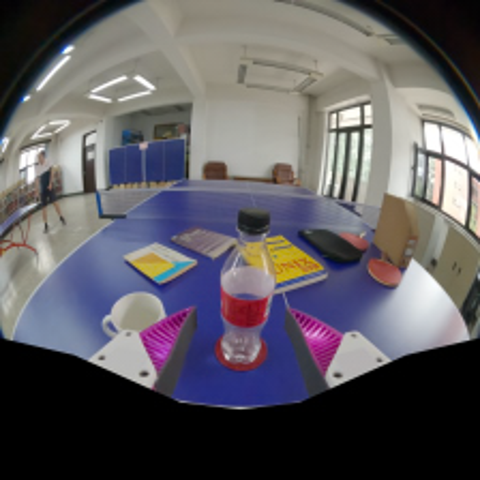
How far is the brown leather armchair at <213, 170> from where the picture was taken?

roughly 5.181 m

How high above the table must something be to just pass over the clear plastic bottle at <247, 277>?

roughly 0.246 m

